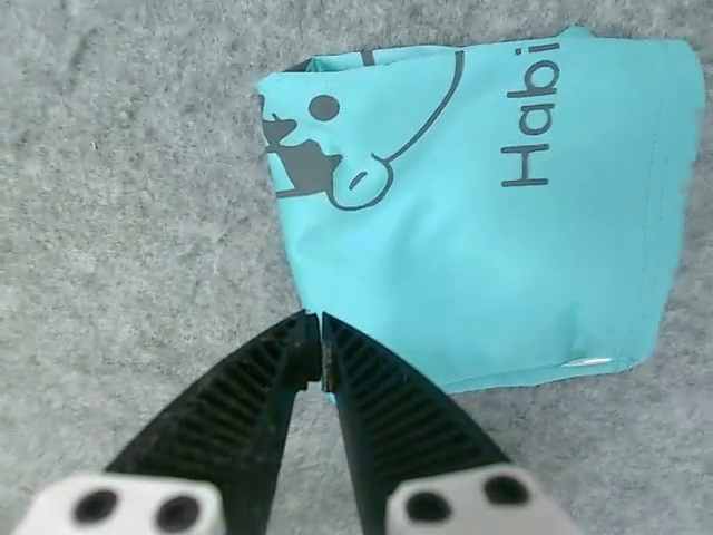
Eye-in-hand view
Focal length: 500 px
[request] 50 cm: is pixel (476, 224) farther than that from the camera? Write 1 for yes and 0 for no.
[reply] 0
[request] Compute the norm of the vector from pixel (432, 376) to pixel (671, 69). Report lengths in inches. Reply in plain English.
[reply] The actual distance between pixel (432, 376) and pixel (671, 69) is close to 6.1 in.
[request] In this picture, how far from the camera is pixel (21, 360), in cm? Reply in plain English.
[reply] The depth of pixel (21, 360) is 24.9 cm.
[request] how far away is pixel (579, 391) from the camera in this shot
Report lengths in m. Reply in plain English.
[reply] The camera sees pixel (579, 391) at a depth of 0.266 m.
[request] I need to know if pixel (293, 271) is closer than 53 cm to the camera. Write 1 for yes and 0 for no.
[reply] 1
